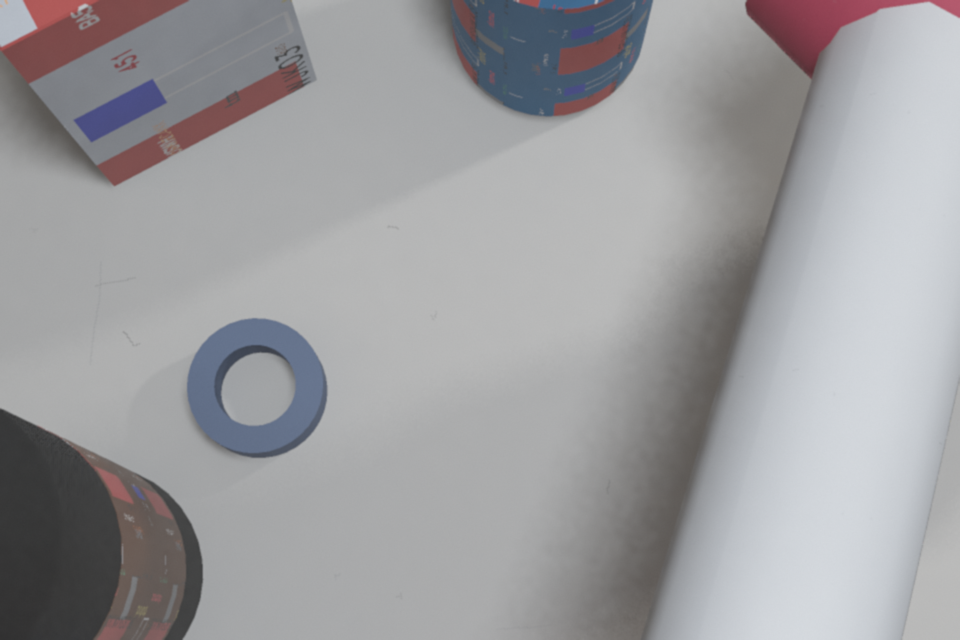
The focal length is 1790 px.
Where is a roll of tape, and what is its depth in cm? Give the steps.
Pixel: (236, 348)
Endpoints: (208, 338), (307, 437)
Size in the image = sqrt((307 - 208)**2 + (437 - 338)**2) = 140 px
True size ~ 5.5 cm
Depth = focal length * true size / size in the image = 1790 * 5.5 / 140 = 70.3 cm
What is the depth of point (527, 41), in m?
0.645
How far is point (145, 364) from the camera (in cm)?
72.0
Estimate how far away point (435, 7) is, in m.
0.746
